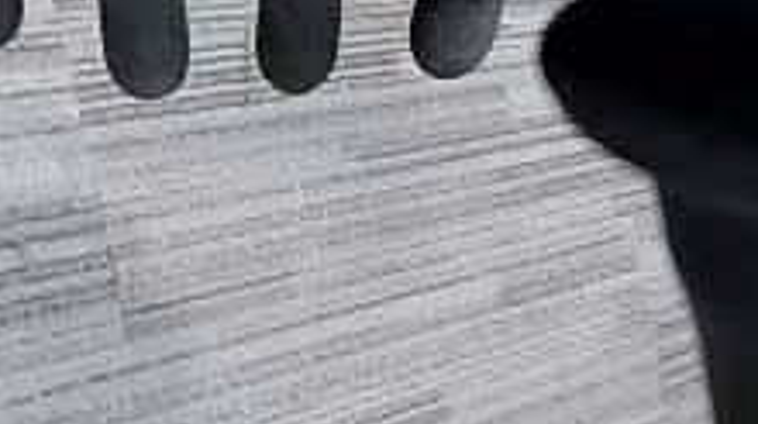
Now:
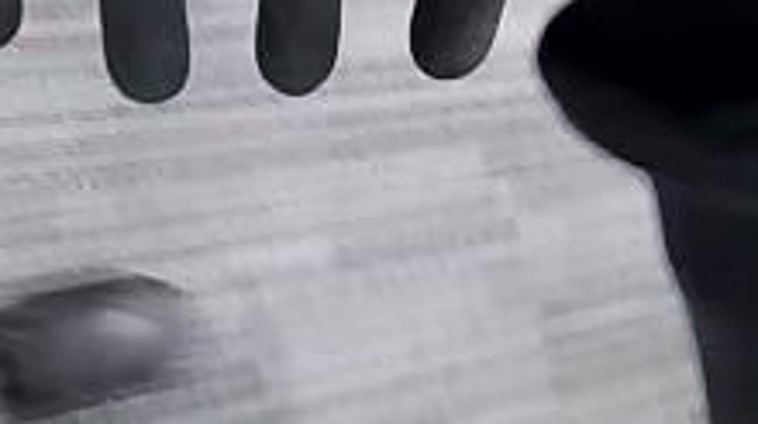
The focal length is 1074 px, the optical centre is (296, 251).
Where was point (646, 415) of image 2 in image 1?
hidden
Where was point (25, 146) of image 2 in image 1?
[273, 217]
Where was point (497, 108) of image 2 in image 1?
hidden
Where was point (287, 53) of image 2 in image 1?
on the gripper
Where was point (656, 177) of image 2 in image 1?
on the gripper
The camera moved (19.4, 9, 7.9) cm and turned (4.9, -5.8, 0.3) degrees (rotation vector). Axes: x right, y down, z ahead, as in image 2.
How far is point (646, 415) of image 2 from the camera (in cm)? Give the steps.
Same point in image 1: hidden, so can't triangulate
Estimated depth: about 71.6 cm
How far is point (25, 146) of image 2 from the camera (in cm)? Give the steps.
Same point in image 1: (273, 217)
Lens distortion: small
Without the rotation = (273, 217) rotated by (-4.9, 5.8, -0.3) degrees = (382, 309)
Disparity in x = 382 - 25 = 357 px
Pixels from centre = 382 - 296 = 86 px
Depth = (focal length * move right - pixels from centre * move ahead) / disparity = (1074 * 19.4 - 86 * 7.9) / 357 = (20835.6 - 679.4) / 357 = 20156.2 / 357 = 56.5 cm
